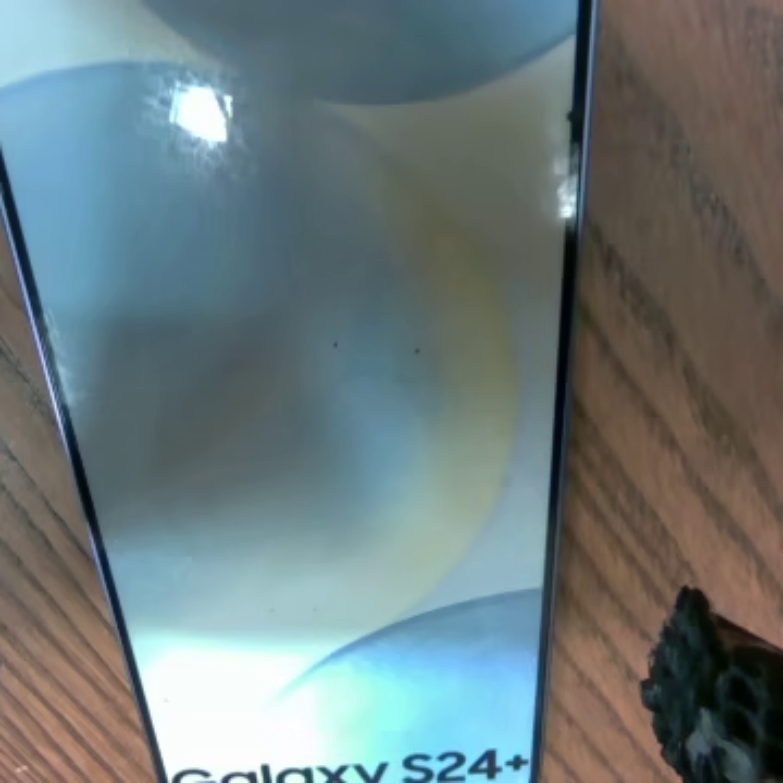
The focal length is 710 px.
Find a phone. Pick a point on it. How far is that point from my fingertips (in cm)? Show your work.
Where the fingertips would meet: at (325, 643), depth: about 9.5 cm
Phone: at (290, 166), depth: about 9.2 cm
Forward = object depth - fingertip depth = 9.2 - 9.5 = -0.3 cm
Right of the fingertips: about -0.5 cm
Down from the fingertips: about -6.3 cm
Total distance = sqrt(forward^2 + right^2 + down^2) = sqrt((-0.3)^2 + (-0.5)^2 + (-6.3)^2) = 6.3 cm
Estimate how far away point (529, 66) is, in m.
0.088
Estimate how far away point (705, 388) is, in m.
0.116
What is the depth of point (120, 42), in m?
0.084
